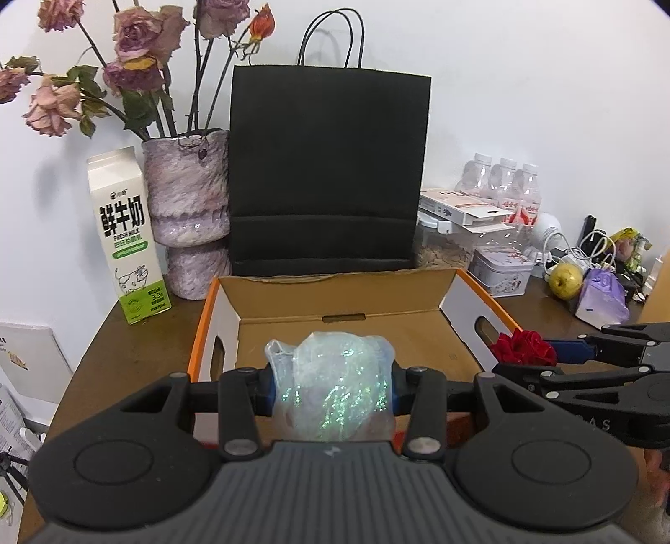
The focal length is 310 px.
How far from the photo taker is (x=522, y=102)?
45.0 cm

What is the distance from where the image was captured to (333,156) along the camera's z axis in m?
0.371

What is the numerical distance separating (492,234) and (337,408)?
1.690 ft

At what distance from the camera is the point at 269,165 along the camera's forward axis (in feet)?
1.202

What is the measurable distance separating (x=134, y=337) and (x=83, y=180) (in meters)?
0.323

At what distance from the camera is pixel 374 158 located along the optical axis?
1.229ft

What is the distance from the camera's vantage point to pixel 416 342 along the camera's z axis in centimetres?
38.2

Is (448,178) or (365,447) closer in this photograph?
(365,447)

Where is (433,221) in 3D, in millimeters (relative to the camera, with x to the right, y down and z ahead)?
(143, -82, 428)

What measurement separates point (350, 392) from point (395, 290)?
1.012 feet

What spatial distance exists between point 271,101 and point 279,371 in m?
0.332

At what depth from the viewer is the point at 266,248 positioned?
0.416 meters

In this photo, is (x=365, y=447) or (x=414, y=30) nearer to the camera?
(x=365, y=447)

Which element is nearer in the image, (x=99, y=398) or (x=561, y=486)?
(x=561, y=486)

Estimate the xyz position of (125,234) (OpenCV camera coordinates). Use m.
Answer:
(-0.260, -0.056, 0.325)

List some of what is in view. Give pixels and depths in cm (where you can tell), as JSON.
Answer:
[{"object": "milk carton", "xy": [126, 234], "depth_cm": 32.7}, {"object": "open orange cardboard box", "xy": [344, 301], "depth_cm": 40.7}, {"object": "purple pack", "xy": [603, 297]}, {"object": "black paper bag", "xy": [329, 172], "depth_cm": 38.0}]

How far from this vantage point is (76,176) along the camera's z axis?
401mm

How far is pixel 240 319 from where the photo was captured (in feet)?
1.286
